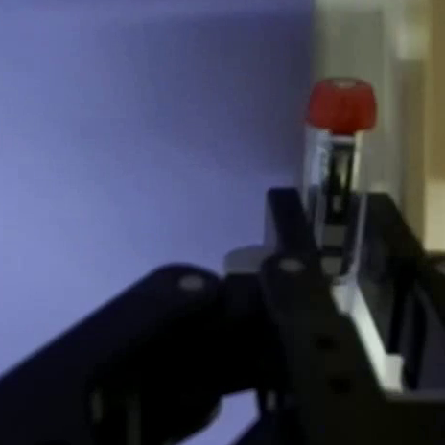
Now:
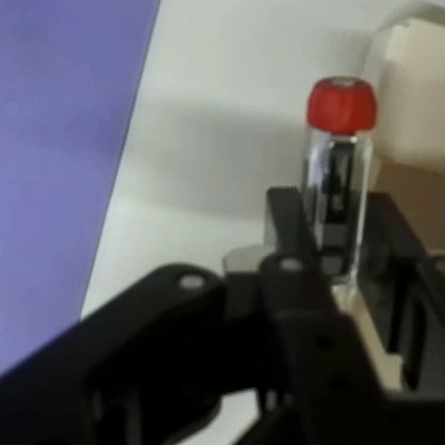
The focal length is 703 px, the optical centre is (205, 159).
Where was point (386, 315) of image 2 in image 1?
on the gripper
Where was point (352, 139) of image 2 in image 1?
moved
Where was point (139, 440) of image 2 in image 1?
on the gripper
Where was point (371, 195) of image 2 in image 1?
on the gripper
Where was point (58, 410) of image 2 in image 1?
on the gripper
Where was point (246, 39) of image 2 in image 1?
out of view
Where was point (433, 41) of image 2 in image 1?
out of view
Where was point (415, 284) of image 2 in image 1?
on the gripper
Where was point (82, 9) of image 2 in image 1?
out of view
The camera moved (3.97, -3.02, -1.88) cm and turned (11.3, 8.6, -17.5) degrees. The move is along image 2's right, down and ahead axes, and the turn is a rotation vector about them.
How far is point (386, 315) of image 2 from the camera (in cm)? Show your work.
Match in image 1: it moves with the camera, so can't triangulate
Estimated depth ~ 14.1 cm
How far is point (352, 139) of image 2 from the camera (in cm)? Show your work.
Match in image 1: it moved, so can't triangulate
Estimated depth ~ 15.5 cm
